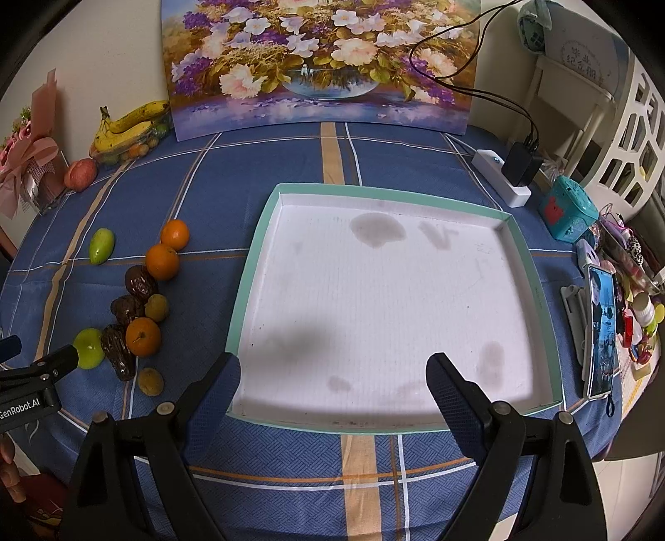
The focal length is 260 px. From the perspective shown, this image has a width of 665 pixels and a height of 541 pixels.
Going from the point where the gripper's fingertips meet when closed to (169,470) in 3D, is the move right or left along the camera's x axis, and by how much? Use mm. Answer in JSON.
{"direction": "left", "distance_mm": 41}

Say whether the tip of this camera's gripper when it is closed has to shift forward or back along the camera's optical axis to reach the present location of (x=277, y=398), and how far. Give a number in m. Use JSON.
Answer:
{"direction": "forward", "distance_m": 0.048}

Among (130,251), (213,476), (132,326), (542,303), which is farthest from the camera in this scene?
(130,251)

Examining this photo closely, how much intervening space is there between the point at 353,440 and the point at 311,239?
18.6 centimetres

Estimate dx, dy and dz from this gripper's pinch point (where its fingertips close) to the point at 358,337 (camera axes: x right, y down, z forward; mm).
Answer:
(21, 6, 74)

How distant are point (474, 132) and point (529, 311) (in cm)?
45.3

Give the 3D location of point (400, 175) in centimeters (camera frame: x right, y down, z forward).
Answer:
(9.1, -14.7, 31.0)

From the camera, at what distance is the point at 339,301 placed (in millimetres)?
219

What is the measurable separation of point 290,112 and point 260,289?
347 mm

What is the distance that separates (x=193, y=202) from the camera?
283 mm

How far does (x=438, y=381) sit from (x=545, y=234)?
1.180ft

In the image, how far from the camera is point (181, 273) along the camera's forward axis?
23.2 cm

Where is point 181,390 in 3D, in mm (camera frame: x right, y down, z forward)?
(-125, 88, 174)

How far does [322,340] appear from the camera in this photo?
20.2cm

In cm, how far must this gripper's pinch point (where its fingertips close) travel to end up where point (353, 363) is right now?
7.0

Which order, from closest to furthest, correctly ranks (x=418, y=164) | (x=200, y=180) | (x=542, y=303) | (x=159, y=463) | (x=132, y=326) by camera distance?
(x=159, y=463)
(x=132, y=326)
(x=542, y=303)
(x=200, y=180)
(x=418, y=164)

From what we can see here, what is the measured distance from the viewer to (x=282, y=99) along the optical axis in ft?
1.163

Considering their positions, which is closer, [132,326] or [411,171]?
[132,326]

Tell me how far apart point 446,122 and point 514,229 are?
28.6 cm

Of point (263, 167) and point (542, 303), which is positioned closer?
point (542, 303)

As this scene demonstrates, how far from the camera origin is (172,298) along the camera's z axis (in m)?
0.217

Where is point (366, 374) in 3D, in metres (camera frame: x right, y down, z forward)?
(0.027, 0.069, 0.189)

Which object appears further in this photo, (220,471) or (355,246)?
(355,246)

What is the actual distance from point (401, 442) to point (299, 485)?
3.27 inches

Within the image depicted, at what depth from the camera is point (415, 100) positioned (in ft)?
1.174

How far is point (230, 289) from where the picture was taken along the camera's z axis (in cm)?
22.4

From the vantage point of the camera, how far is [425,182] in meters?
0.306
